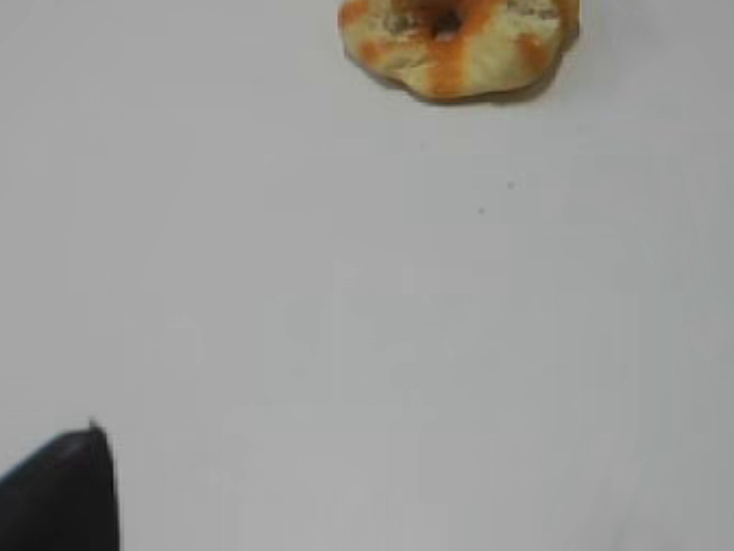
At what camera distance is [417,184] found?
1.470ft

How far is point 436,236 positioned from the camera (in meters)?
0.431

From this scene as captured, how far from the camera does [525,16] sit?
44.9 centimetres

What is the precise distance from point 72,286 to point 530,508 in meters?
0.195

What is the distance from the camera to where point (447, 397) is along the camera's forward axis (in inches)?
15.35

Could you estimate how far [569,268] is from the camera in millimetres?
417

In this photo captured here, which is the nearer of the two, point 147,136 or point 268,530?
point 268,530

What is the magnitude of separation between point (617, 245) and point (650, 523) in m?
0.114

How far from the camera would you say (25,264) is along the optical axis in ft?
1.411

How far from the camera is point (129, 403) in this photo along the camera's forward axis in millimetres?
393

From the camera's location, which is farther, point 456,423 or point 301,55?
point 301,55

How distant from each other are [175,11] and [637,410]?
29.0 cm

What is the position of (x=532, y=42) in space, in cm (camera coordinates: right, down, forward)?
(7.1, -10.0, 45.0)

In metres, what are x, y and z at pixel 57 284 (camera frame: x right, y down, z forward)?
(-0.121, 0.003, 0.424)

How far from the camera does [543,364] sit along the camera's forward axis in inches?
15.59

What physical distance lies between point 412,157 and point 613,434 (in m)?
0.148

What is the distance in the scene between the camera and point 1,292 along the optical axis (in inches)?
16.64

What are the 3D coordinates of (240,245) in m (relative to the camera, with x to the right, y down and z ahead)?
(-0.051, -0.012, 0.433)

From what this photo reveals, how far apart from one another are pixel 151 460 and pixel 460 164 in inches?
6.93

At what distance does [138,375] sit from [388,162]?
0.453 ft

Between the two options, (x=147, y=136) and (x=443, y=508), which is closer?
(x=443, y=508)
